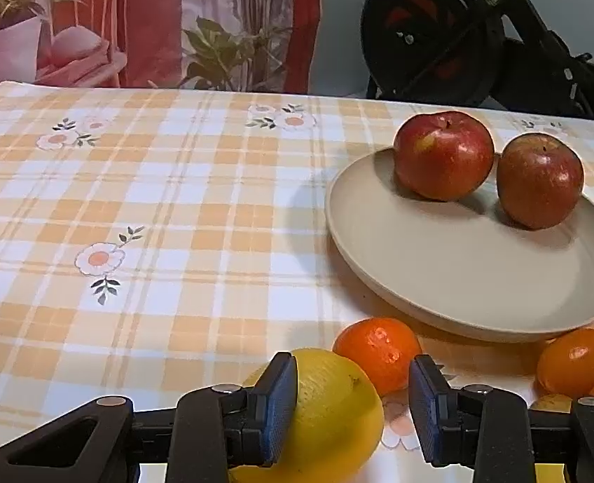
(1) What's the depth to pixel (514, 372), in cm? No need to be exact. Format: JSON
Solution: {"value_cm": 25}
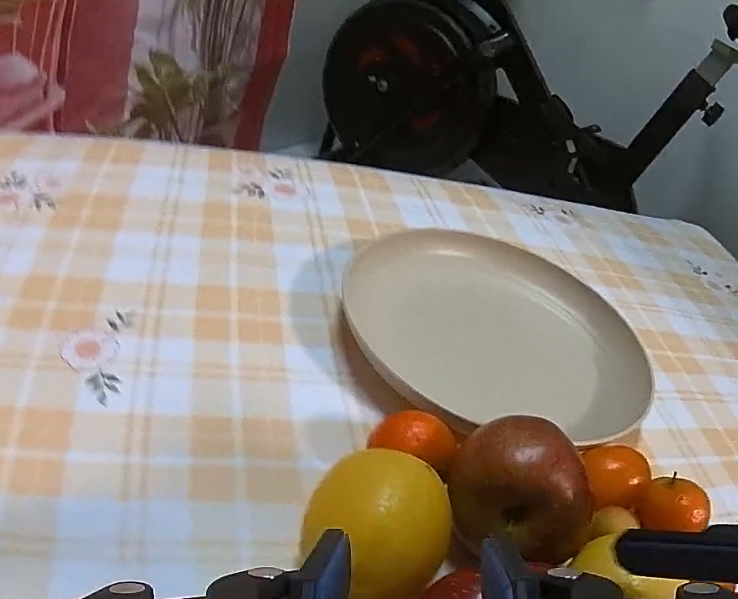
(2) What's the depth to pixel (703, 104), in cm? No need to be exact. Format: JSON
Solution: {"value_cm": 112}
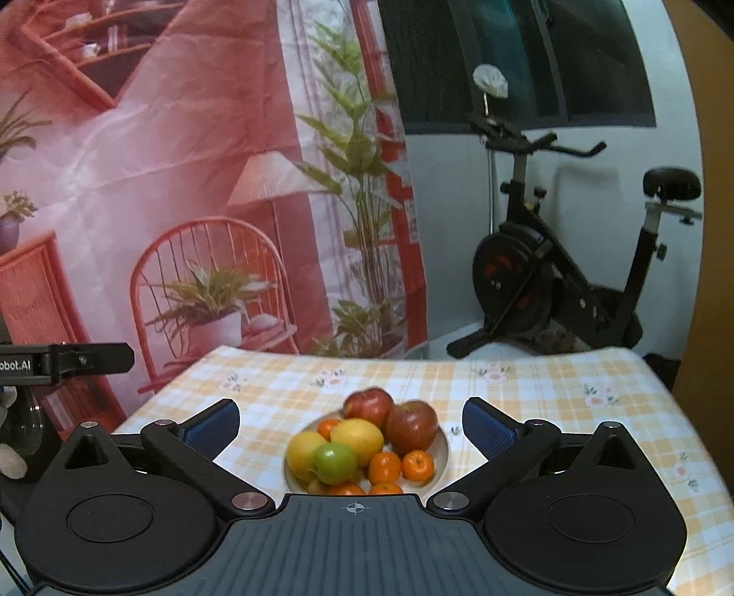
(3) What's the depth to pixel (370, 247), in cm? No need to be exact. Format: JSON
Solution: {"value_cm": 103}
